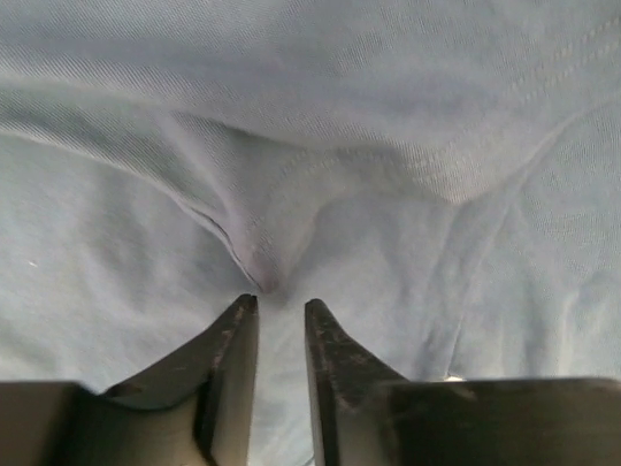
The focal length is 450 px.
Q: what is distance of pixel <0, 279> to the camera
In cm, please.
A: Maybe 14.7 cm.
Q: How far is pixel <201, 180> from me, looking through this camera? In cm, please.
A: 13.4 cm or so.
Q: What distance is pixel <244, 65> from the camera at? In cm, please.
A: About 11.6 cm.
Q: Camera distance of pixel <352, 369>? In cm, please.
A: I'd estimate 9.1 cm.
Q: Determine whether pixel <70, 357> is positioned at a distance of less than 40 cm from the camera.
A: yes
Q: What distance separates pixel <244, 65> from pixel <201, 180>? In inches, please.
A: Around 1.4 in.
